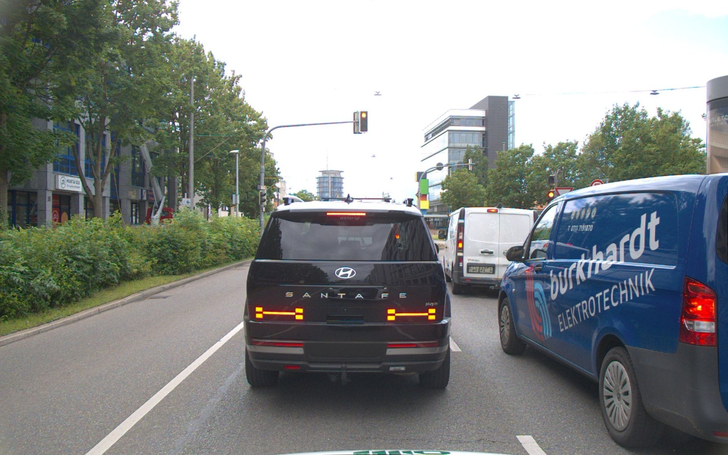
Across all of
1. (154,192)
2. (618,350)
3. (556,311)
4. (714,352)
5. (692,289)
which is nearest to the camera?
(714,352)

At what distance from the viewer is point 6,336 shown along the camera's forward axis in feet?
27.8

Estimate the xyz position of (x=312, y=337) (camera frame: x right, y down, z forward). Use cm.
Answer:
(-46, 87, 491)

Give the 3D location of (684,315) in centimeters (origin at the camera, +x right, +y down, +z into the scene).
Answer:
(189, 53, 368)

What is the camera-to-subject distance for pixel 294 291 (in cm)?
485

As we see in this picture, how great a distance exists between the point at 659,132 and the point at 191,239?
123ft

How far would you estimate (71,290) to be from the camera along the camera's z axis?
1171cm

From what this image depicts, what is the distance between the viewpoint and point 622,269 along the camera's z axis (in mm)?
4531

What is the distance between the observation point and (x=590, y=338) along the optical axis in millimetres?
5089

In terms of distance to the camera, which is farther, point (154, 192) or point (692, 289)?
point (154, 192)

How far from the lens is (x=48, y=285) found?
33.8ft

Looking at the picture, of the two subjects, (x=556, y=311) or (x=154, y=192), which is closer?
(x=556, y=311)

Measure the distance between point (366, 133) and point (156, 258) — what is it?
43.6 ft

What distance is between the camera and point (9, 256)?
9597mm

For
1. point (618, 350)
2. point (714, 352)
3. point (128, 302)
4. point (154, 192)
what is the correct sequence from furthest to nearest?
point (154, 192)
point (128, 302)
point (618, 350)
point (714, 352)

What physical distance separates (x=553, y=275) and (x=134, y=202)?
4843 cm

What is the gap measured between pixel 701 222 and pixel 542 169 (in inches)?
2387

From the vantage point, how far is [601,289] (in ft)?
15.8

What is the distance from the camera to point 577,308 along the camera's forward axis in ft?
17.4

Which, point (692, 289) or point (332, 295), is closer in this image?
point (692, 289)

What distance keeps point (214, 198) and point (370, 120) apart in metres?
25.3

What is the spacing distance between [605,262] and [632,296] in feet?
1.76

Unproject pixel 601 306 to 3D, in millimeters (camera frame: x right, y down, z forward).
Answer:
(1808, 614, 4772)
